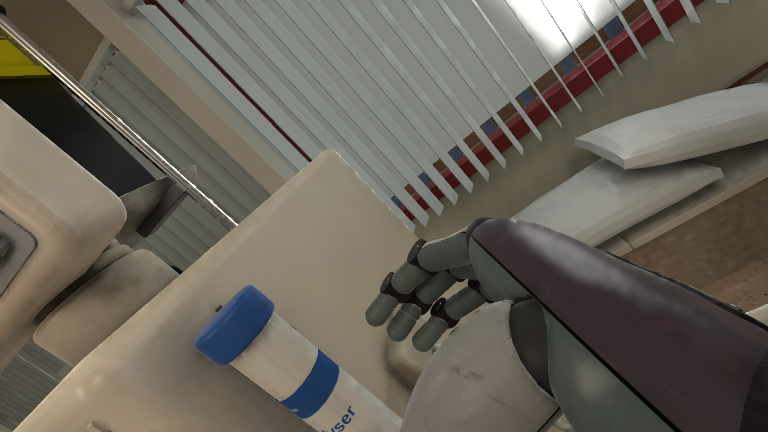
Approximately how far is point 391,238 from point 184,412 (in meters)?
0.453

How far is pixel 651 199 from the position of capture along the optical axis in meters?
1.023

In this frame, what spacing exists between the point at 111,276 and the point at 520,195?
145.5 cm

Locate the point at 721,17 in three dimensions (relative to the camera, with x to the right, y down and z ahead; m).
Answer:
(1.152, -0.677, 1.125)

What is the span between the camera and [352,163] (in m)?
1.374

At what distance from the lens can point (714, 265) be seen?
42.88 inches

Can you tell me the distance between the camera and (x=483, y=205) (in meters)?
1.501

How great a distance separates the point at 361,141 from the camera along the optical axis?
4.817 feet

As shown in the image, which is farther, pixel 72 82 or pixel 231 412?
pixel 72 82

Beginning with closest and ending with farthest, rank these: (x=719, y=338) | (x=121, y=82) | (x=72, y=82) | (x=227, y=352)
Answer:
(x=719, y=338) → (x=227, y=352) → (x=72, y=82) → (x=121, y=82)

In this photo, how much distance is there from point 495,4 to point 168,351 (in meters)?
1.418

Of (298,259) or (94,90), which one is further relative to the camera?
(94,90)

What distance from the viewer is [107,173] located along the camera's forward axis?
1.668 feet

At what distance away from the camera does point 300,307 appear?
0.342 meters

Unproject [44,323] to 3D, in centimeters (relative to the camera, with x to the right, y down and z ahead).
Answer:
(-27.2, 8.6, 26.4)

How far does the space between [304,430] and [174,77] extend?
1.368 m

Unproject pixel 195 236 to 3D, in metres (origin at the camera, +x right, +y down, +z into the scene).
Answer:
(-0.920, 0.100, 1.609)

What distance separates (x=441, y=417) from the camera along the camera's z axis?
79mm

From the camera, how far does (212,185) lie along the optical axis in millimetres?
1472

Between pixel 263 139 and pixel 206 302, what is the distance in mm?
1253

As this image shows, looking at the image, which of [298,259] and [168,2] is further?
[168,2]

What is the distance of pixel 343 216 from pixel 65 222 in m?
0.351

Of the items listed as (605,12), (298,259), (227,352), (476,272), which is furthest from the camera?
(605,12)
